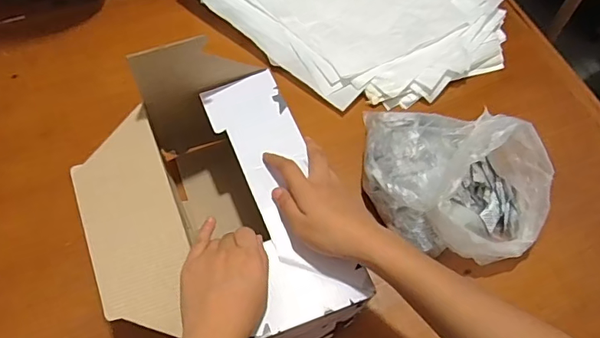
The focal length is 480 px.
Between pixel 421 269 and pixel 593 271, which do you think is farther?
pixel 593 271

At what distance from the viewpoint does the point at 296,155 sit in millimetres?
516

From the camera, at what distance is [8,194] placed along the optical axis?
0.61 metres

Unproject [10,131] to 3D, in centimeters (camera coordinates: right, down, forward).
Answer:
(-38.3, -5.0, 64.5)

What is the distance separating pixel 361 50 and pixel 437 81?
118mm

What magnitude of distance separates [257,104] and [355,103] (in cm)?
18.6

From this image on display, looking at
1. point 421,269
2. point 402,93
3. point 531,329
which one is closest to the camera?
point 531,329

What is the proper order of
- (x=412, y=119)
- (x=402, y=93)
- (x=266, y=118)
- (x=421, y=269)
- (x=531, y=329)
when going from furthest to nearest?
1. (x=402, y=93)
2. (x=412, y=119)
3. (x=266, y=118)
4. (x=421, y=269)
5. (x=531, y=329)

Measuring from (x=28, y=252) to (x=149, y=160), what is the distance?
0.22m

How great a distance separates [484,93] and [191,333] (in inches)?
21.05

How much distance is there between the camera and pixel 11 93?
0.68 meters

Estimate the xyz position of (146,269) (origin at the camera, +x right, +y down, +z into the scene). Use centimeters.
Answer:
(-13.9, 9.1, 43.9)

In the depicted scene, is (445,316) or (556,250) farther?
(556,250)

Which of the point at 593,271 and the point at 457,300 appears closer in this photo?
the point at 457,300

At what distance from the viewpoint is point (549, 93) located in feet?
2.25

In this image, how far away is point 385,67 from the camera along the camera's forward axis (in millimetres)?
678

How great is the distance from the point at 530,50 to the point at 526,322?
49.0cm

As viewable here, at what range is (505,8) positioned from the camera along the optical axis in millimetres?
742

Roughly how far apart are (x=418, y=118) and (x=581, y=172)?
22.7 cm

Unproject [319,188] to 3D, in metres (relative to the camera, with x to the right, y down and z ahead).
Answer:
(0.018, 0.019, 0.458)

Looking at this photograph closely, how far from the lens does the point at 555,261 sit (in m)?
0.57

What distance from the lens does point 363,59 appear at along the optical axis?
2.267 ft

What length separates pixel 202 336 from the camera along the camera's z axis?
0.38m
